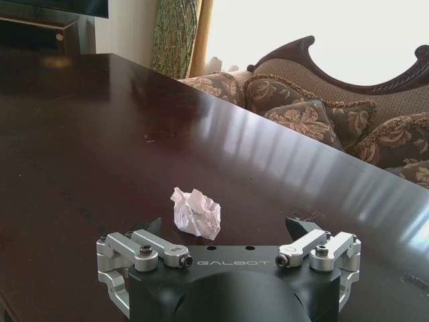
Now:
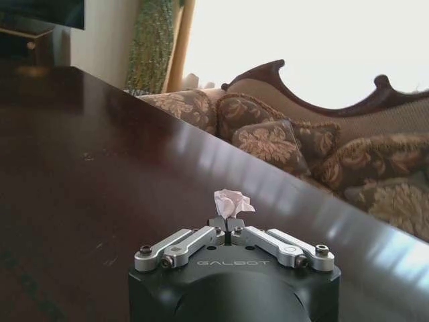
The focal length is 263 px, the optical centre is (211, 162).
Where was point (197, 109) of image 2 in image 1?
[225, 92]
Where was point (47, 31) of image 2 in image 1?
[73, 22]
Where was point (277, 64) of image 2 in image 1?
[305, 41]
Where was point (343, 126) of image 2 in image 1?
[379, 104]
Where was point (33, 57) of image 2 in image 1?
[61, 47]
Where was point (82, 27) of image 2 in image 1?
[106, 16]
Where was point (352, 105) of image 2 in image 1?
[390, 81]
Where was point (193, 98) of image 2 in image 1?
[221, 82]
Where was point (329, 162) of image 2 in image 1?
[365, 141]
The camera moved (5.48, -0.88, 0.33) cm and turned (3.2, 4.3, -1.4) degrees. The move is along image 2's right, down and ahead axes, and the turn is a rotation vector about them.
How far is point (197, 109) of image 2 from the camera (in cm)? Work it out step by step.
In image 1: (225, 92)
Lens distortion: small
With the camera's turn undone = (225, 92) rotated by (-3.2, -4.3, 1.4) degrees = (207, 108)
Disparity in x = 207 - 197 = 10 px
Pixels from centre = 207 - 211 = -4 px
Depth = (focal length * move right - pixels from centre * move ahead) / disparity = (263 * 5.48 - (-4) * 0.33) / 10 = (1441.24 - (-1.32)) / 10 = 1442.56 / 10 = 144.3 cm
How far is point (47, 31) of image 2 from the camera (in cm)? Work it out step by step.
In image 1: (73, 22)
Lens distortion: small
With the camera's turn undone = (73, 22) rotated by (-3.2, -4.3, 1.4) degrees = (55, 31)
Disparity in x = 55 - 47 = 8 px, too small to triangulate
Depth ~ 211.2 cm
